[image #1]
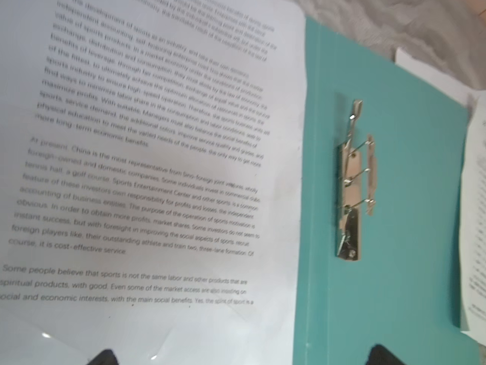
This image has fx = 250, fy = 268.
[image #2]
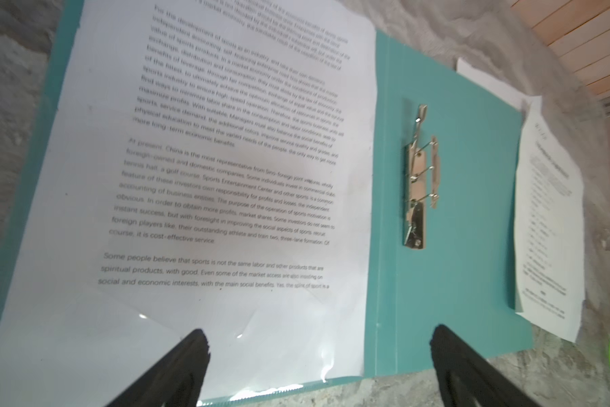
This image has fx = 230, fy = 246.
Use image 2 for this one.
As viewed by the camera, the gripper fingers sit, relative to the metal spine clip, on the left.
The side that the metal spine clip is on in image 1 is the right.
